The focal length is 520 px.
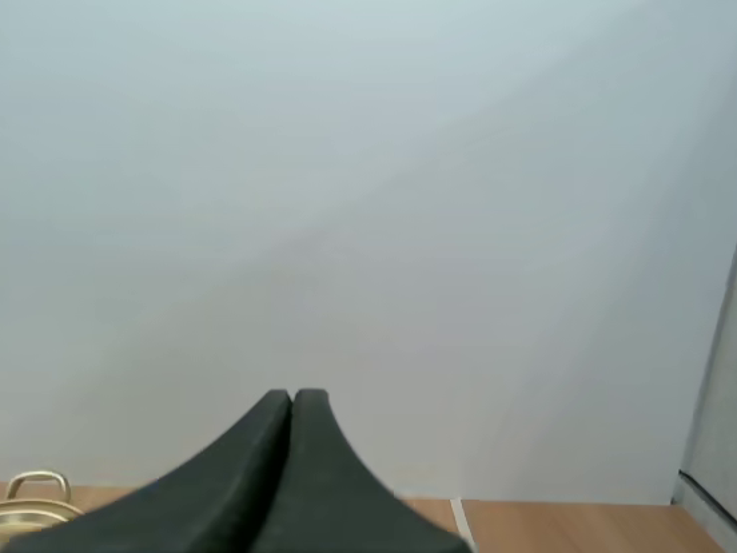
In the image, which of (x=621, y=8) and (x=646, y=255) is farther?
(x=646, y=255)

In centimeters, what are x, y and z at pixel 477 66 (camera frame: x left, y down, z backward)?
(-10.0, -19.3, -47.4)

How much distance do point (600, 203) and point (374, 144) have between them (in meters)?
0.232

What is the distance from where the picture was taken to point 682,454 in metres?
0.603

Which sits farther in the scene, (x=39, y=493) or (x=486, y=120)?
(x=39, y=493)

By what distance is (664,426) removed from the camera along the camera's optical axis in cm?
59.2

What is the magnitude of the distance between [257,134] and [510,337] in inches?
12.92

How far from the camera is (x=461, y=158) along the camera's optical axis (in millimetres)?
496

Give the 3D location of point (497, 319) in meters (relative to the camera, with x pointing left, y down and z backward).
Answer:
(-0.134, 0.045, -0.543)

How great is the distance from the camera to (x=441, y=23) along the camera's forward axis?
1.513ft

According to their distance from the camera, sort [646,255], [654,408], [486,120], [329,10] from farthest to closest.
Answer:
[654,408]
[646,255]
[486,120]
[329,10]

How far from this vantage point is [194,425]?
1.820 feet

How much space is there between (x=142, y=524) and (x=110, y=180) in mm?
494

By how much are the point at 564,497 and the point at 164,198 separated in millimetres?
550

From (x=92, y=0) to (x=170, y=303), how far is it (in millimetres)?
282

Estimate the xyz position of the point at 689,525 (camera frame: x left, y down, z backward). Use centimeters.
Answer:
(-35.8, 27.9, -58.6)

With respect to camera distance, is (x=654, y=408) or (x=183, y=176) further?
(x=654, y=408)

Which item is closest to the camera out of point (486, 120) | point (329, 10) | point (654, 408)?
point (329, 10)

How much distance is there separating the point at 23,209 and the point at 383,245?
0.349 metres

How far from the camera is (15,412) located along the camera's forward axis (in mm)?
540

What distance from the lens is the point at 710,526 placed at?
1.881 ft

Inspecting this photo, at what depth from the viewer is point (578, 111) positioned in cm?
49.1

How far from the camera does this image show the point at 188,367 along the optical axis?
1.761 ft
